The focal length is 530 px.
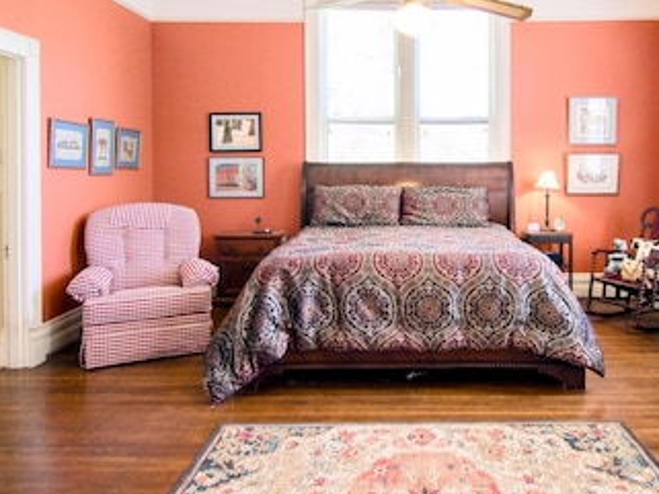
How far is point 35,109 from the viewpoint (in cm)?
398

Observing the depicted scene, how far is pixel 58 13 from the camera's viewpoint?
4.11 m

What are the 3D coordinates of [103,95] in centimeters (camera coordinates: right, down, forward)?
(-191, -135, 477)

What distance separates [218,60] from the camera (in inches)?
215

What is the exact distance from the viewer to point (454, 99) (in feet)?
17.3

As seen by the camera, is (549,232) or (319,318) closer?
(319,318)

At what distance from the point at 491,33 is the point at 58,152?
4.06m

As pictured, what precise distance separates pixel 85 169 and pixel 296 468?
3176mm

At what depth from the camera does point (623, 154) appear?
16.5ft

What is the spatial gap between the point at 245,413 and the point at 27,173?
2298 millimetres

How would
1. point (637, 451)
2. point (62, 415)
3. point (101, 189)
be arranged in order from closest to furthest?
point (637, 451), point (62, 415), point (101, 189)

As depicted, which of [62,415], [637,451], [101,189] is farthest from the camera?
[101,189]

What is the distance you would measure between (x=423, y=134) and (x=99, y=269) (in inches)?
126

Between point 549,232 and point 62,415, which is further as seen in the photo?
point 549,232

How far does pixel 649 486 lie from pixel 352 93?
170 inches

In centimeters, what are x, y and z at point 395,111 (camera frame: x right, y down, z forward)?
(72, -144, 537)

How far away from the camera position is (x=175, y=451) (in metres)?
2.83

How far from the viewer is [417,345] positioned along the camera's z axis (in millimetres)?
3294

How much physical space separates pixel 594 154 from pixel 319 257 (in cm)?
340

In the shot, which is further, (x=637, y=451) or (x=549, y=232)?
(x=549, y=232)

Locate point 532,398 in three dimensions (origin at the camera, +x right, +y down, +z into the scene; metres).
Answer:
(1.22, 0.88, 3.10)

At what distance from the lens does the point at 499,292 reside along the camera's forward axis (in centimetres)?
320

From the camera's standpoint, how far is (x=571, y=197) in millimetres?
5180
